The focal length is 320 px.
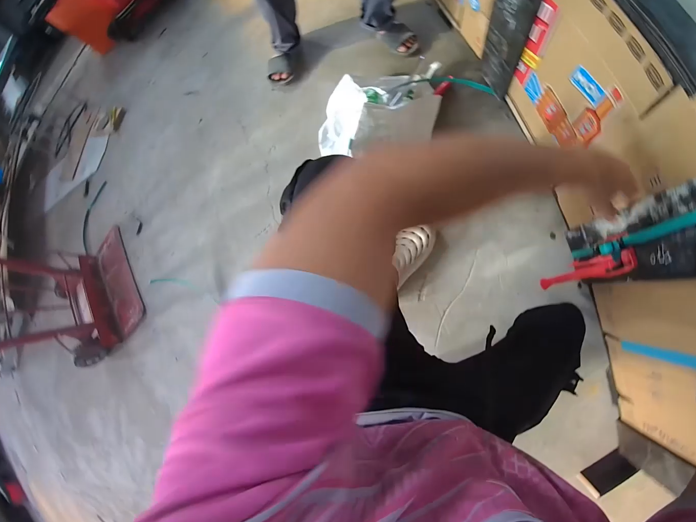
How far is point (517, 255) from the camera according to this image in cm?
73.3

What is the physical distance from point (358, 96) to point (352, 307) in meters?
0.786

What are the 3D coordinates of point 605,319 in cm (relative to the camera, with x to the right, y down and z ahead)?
(62.9, 15.1, 57.6)

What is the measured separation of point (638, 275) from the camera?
411 mm

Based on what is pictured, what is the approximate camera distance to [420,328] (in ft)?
2.543

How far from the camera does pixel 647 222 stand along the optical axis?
345mm

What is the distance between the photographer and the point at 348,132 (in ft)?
2.760

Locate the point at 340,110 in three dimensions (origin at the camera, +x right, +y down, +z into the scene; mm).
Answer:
(-36, -430, 835)

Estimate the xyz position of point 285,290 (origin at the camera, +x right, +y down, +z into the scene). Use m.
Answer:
(-0.035, 0.016, 0.174)

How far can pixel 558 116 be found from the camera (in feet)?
1.710

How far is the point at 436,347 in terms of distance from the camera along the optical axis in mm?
770

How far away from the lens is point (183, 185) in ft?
3.294

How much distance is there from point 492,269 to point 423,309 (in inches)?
8.09

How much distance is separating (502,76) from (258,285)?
0.828m

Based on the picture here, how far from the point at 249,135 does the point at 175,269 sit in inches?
19.83

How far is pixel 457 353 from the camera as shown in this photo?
2.524ft
